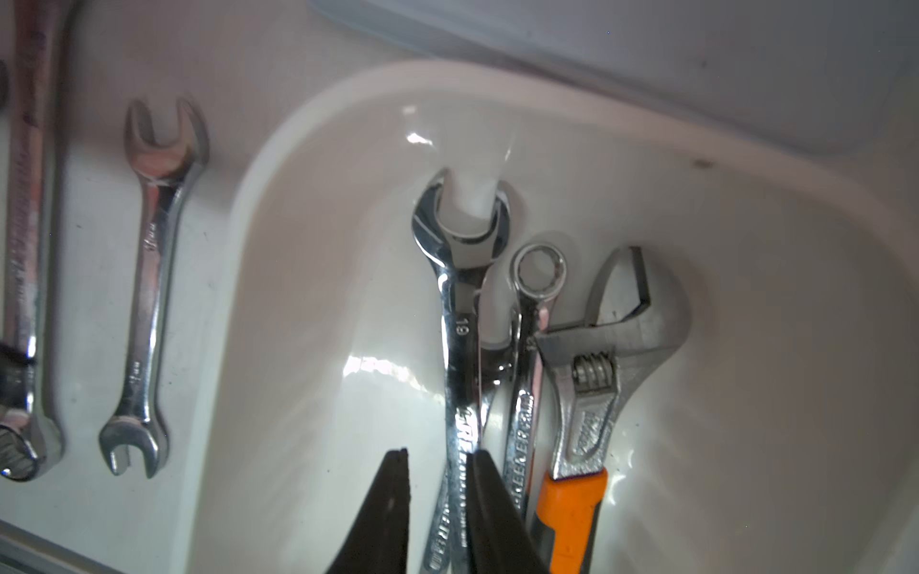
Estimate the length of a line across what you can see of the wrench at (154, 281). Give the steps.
True size ≈ 14.6 cm
Edge pixels: (140, 450), (166, 145)
Apparent size = sqrt((166 - 140)^2 + (450 - 145)^2) = 306 px
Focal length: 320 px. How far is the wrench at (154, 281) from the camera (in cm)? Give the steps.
Distance from the camera = focal length * true size / apparent size = 320 * 14.6 / 306 = 15.3 cm
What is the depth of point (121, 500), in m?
0.177
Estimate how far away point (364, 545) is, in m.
0.061
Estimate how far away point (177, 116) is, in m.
0.148
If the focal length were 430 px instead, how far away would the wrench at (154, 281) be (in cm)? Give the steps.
Distance from the camera = focal length * true size / apparent size = 430 * 14.6 / 306 = 20.5 cm
